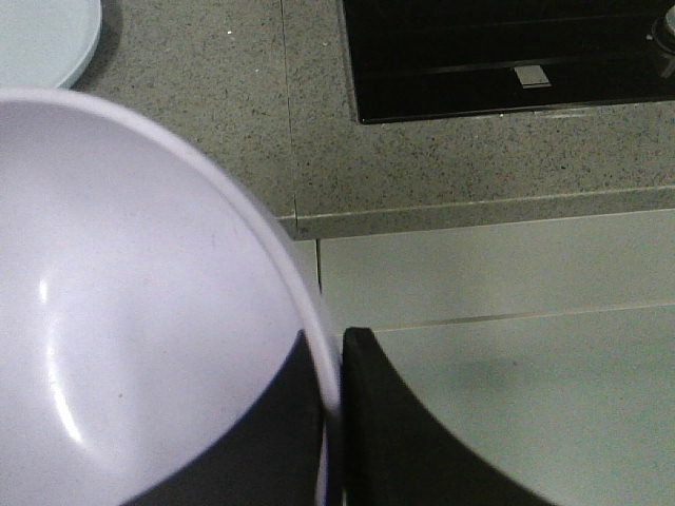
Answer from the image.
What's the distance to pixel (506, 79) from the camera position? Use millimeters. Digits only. 495
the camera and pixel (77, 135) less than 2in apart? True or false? false
